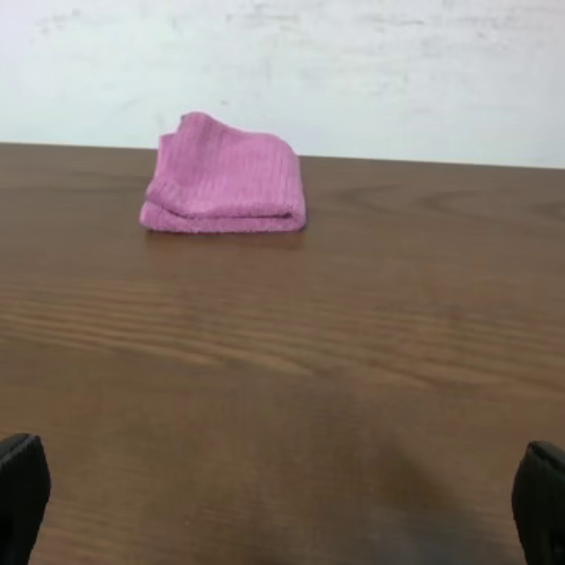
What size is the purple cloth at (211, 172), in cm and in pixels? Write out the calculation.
Real span ≈ 13.5 cm
Edges: (156, 172), (298, 172)
Apparent span = 298 − 156 = 142 px
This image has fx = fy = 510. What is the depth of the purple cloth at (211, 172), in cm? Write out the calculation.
Depth = focal length × real span ÷ apparent span = 510 × 13.5 ÷ 142 = 48.5 cm
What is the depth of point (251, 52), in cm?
60.4
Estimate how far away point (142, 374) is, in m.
0.331
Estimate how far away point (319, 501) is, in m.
0.258
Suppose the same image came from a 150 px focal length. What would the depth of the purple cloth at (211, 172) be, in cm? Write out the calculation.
Depth = focal length × real span ÷ apparent span = 150 × 13.5 ÷ 142 = 14.3 cm
